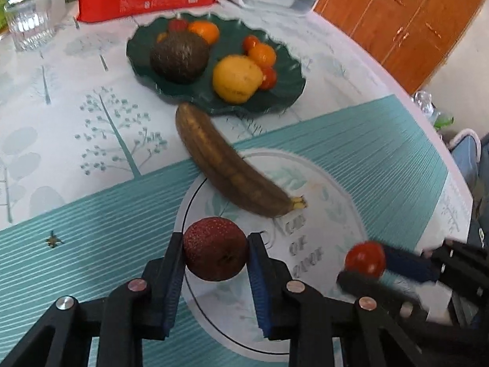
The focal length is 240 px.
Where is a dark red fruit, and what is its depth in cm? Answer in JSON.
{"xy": [215, 253], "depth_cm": 10.2}
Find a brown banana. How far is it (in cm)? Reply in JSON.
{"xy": [229, 164], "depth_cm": 19.0}
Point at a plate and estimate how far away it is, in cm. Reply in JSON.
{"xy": [292, 85], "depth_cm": 29.3}
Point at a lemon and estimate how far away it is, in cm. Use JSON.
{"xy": [237, 78], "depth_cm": 23.1}
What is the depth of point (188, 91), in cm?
25.4
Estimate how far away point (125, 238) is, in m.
0.176
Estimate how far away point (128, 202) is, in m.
0.191
